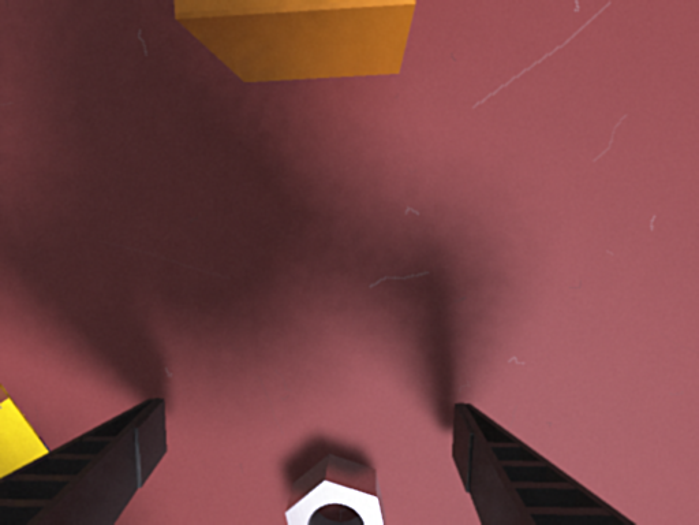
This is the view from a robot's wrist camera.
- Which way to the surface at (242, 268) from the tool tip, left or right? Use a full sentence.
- For alignment with the surface at (242, 268), the direction of travel is left.
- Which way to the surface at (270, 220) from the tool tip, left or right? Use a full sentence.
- For alignment with the surface at (270, 220), the direction of travel is left.
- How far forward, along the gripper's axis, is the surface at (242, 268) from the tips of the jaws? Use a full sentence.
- Measured along the approach axis, the fingertips are short of the surface at (242, 268) by 1.0 cm.
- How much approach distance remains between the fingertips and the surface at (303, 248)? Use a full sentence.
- The remaining forward travel before the fingers are even with the surface at (303, 248) is 1.0 cm.
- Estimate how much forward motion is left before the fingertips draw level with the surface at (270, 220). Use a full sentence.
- The approach-axis offset between the TCP and the surface at (270, 220) is 1.0 cm.
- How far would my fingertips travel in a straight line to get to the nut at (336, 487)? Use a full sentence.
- Measured from the fingertips, the nut at (336, 487) is 1.7 cm away.
